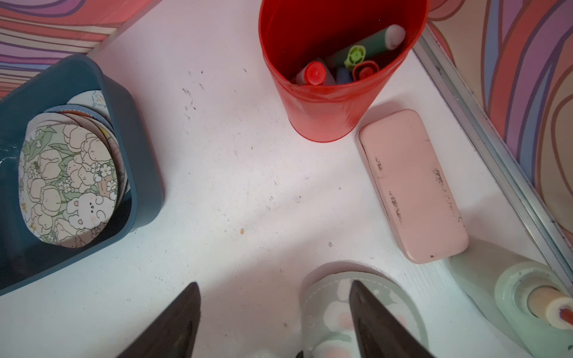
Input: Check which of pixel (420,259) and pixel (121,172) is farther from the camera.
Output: Pixel (121,172)
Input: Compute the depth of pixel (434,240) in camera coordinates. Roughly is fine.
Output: 9 in
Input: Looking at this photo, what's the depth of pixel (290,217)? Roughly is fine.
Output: 11 in
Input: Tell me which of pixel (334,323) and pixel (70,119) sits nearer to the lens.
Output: Pixel (334,323)
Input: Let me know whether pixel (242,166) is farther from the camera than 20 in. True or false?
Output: False
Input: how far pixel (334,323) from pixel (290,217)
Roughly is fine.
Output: 6 in
